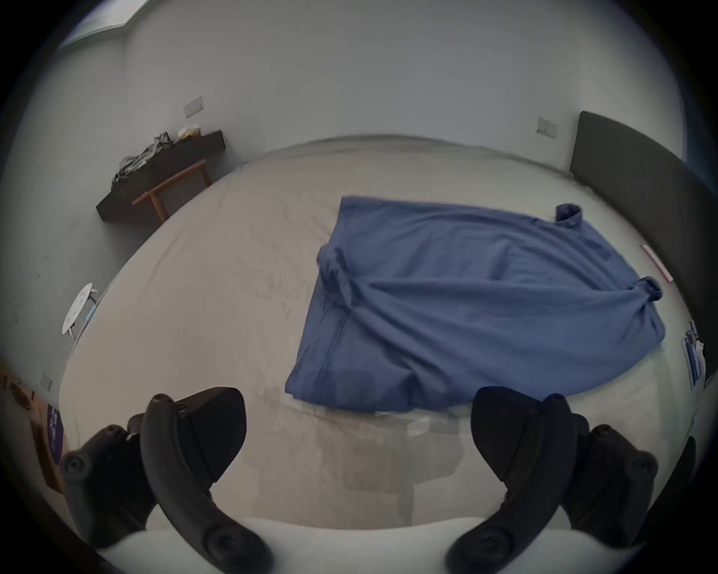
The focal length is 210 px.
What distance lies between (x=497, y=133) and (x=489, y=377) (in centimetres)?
134.8

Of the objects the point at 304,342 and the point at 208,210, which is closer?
the point at 304,342

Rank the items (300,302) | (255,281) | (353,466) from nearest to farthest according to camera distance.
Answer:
(353,466)
(300,302)
(255,281)

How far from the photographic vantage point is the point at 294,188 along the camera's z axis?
468 millimetres

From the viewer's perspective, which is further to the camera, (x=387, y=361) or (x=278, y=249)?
(x=278, y=249)

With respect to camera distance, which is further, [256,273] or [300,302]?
[256,273]

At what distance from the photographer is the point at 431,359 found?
15.7 centimetres

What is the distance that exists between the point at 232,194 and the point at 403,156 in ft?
1.891

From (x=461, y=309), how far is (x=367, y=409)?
0.130 metres

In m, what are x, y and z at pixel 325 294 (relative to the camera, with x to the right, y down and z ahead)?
(-0.037, 0.007, 0.226)

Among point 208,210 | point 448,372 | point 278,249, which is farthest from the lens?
point 208,210

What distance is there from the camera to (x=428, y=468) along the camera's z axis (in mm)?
109

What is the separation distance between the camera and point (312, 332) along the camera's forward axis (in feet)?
0.639

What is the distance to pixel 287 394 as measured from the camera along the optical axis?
155 mm

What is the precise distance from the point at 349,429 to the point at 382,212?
316 millimetres

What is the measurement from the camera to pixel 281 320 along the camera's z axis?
0.207 m

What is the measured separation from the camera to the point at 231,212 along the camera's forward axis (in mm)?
418

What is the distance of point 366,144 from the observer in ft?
2.674

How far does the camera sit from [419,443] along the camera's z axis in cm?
12.3

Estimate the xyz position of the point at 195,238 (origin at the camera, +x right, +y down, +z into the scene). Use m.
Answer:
(-0.351, -0.106, 0.359)

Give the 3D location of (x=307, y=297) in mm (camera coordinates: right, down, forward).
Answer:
(-56, 10, 227)

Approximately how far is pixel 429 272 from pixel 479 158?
2.585ft

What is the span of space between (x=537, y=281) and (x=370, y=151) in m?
0.751
